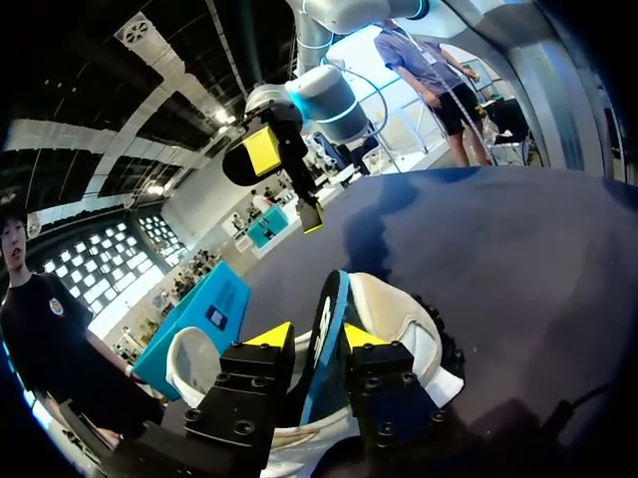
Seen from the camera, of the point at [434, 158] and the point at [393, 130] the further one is the point at [393, 130].
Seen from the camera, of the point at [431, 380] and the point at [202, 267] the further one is the point at [202, 267].
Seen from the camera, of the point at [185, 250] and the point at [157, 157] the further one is the point at [185, 250].
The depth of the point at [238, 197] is twenty-two feet.
